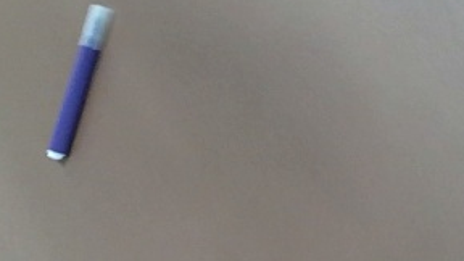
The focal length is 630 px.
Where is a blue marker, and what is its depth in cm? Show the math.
Pixel: (97, 20)
Edges: (57, 160), (102, 7)
Size in pixels = √((102 − 57)² + (160 − 7)²) = 159 px
Physical size ≈ 13.2 cm
Depth = focal length × physical size ÷ size in pixels = 630 × 13.2 ÷ 159 = 52.3 cm
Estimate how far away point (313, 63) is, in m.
0.417
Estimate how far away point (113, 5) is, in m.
0.512
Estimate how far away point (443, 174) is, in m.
0.369
